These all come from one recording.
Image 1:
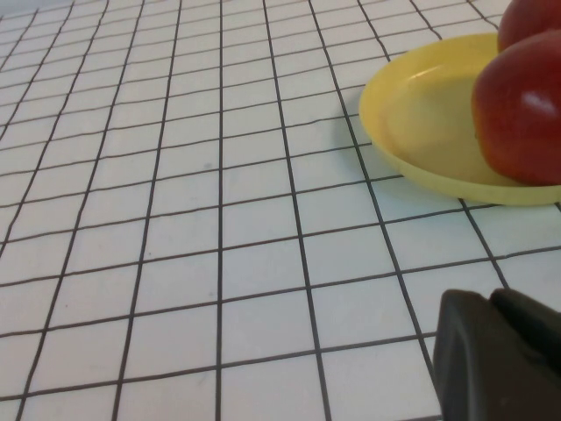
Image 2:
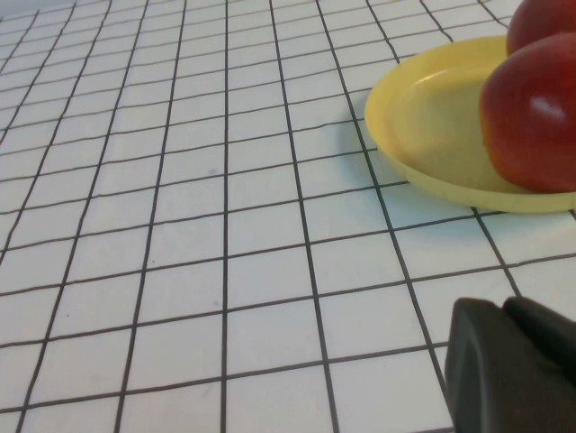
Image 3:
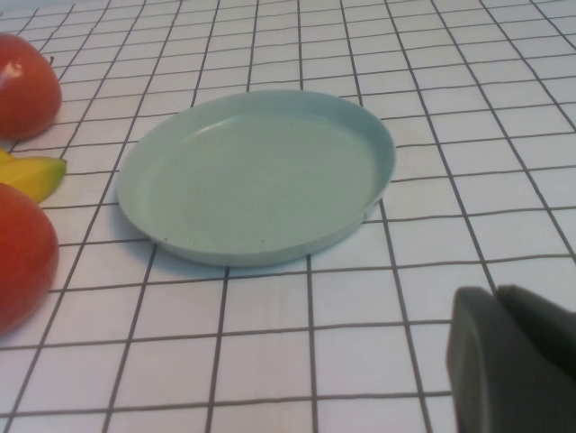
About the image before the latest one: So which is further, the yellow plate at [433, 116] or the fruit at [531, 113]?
yellow plate
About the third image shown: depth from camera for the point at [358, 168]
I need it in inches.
14.8
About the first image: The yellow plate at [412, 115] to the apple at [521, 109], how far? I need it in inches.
4.7
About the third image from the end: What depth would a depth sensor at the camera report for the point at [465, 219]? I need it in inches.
12.0
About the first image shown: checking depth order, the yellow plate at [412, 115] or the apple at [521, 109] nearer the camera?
apple
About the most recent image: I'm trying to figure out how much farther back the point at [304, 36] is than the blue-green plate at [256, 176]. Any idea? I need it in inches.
7.6
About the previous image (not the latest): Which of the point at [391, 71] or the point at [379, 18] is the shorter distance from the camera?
point at [391, 71]
